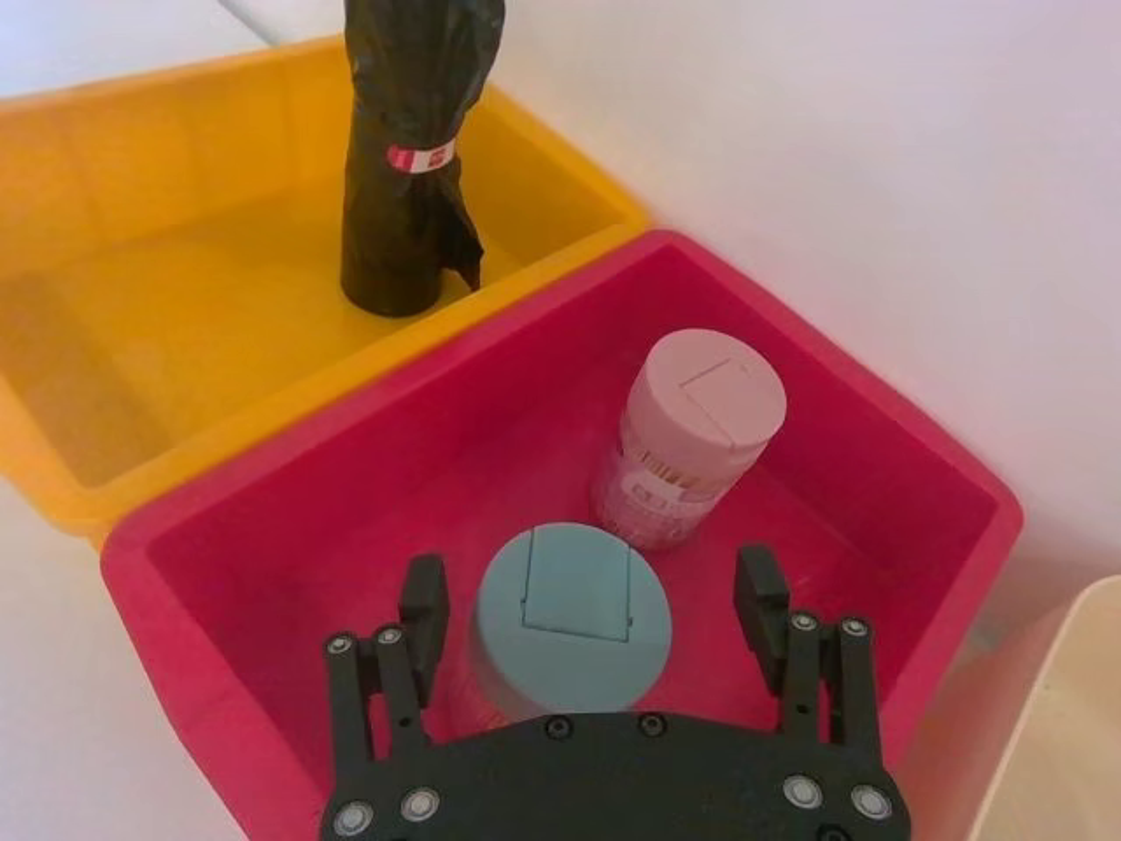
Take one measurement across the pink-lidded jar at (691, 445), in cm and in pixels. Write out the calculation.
Physical size ≈ 4.5 cm
Edges: (627, 399), (738, 479)
Size in the image = √((738 − 627)² + (479 − 399)²) = 137 px
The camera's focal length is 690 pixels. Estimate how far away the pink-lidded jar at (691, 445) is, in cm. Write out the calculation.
Depth = focal length × physical size / size in the image = 690 × 4.5 / 137 = 22.7 cm
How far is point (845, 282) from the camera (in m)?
0.27
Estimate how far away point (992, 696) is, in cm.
21.3
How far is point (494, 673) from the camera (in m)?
0.16
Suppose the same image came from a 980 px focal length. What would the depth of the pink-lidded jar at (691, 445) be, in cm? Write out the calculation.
Depth = focal length × physical size / size in the image = 980 × 4.5 / 137 = 32.2 cm
